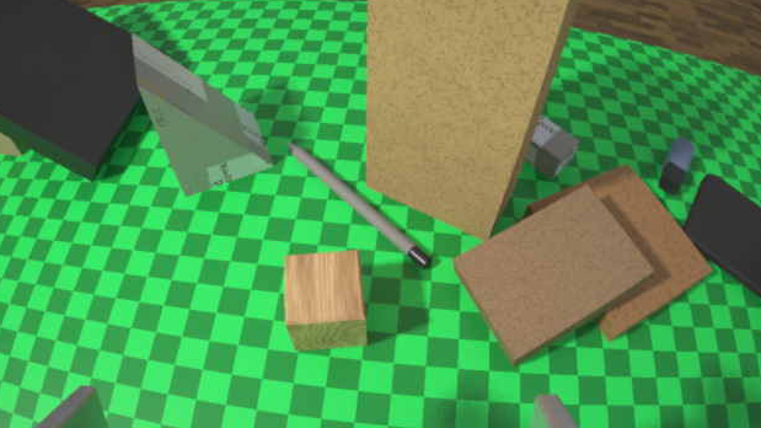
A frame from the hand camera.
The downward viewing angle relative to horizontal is 54°.
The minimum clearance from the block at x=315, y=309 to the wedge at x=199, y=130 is 3 in.
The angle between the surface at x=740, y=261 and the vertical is 90°.
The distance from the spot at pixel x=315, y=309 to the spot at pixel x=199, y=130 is 5 in.
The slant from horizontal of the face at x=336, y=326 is 89°.
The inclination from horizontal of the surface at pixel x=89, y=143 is 34°.
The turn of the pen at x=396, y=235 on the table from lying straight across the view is 46°.
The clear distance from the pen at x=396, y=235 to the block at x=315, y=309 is 1 in.
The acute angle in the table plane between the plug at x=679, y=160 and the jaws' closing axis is 54°.
